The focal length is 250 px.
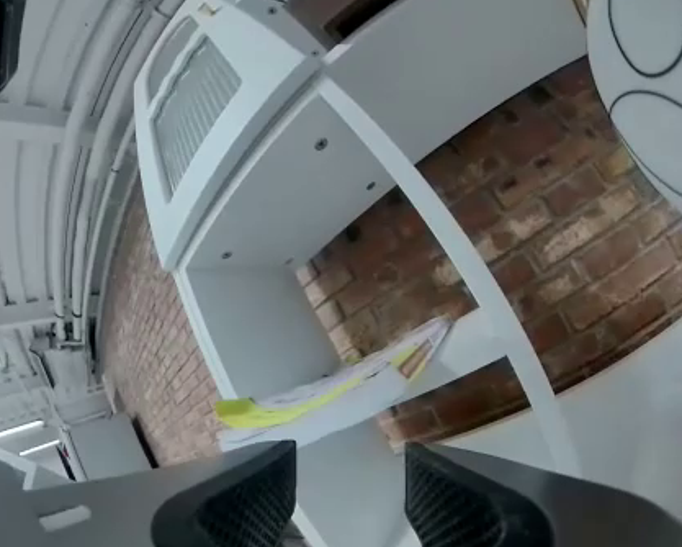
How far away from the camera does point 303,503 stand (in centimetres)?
20.5

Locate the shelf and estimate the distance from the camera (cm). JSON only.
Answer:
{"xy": [314, 138], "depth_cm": 24.1}

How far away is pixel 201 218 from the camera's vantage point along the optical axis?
27.3 cm

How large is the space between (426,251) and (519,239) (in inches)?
6.48

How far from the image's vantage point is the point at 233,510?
2.09 inches

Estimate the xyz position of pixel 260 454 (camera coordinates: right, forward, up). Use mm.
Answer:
(-33, 81, -72)

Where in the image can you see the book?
[314, 385]

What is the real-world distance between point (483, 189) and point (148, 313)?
1490 millimetres

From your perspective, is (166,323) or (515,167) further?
(166,323)

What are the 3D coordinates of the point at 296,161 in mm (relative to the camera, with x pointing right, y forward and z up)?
(-46, 256, 119)

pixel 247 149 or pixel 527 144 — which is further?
pixel 527 144

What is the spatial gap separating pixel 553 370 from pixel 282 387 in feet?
1.47

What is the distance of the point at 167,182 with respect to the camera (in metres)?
0.32

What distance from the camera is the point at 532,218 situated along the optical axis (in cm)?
36.0

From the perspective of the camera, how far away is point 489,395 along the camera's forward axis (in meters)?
0.37

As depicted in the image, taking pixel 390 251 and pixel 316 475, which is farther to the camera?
pixel 390 251

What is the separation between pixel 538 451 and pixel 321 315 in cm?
48.6

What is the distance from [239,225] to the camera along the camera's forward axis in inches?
11.54

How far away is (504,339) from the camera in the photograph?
0.12m
